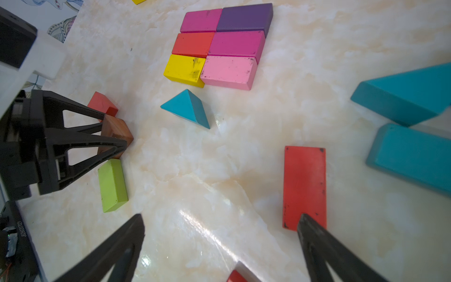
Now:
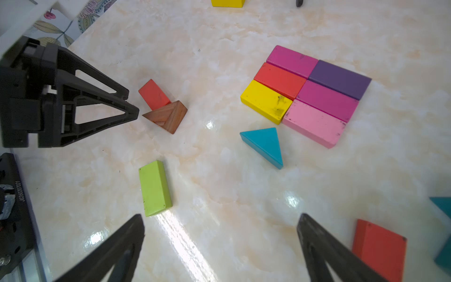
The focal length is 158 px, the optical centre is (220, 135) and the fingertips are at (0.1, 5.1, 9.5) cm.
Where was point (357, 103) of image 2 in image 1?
[263, 33]
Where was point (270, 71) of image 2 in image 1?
[183, 39]
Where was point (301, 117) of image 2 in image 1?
[215, 70]
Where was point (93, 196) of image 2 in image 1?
[71, 213]
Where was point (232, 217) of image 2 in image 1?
[177, 190]
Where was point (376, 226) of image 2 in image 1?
[294, 147]
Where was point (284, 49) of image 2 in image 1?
[193, 13]
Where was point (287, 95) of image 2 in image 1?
[200, 55]
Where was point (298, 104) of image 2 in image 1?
[211, 59]
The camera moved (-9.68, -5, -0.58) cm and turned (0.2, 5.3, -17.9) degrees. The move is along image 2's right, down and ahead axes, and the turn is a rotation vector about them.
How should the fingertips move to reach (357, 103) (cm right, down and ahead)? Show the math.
Same point in image 1: (263, 33)
Lens distortion: small
Without the rotation = (263, 33) rotated by (-0.2, -5.3, 17.9) degrees = (276, 52)
Disparity in x = 276 − 357 = -81 px
Pixels from centre = 276 − 220 = 56 px
Depth = (focal length × move right − pixels from centre × move ahead) / disparity = (158 × (-9.68) − 56 × (-0.58)) / (-81) = (-1529.44 − (-32.48)) / (-81) = -1496.96 / (-81) = 18.5 cm
Right of the camera ≈ 16.1 cm
Down from the camera ≈ -3.5 cm
Offset = (right, down, depth) − fingertips = (16.1, -3.5, 18.5) − (0.1, 5.1, 9.5) = (16.0, -8.6, 9.0) cm
If I closed now, would that point be between the fingertips? no
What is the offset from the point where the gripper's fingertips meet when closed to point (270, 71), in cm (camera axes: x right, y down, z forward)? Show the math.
Same point in image 1: (183, 39)
Lens distortion: small
Without the rotation = (183, 39) rotated by (-0.2, -5.3, 17.9) degrees = (200, 29)
Disparity in x = 200 − 270 = -70 px
Pixels from centre = 200 − 220 = -20 px
Depth = (focal length × move right − pixels from centre × move ahead) / disparity = (158 × (-9.68) − (-20) × (-0.58)) / (-70) = (-1529.44 − 11.6) / (-70) = -1541.04 / (-70) = 22.0 cm
Right of the camera ≈ 7.0 cm
Down from the camera ≈ -8.3 cm
Offset = (right, down, depth) − fingertips = (7.0, -8.3, 22.0) − (0.1, 5.1, 9.5) = (6.9, -13.4, 12.5) cm
If I closed now, would that point be between the fingertips? no
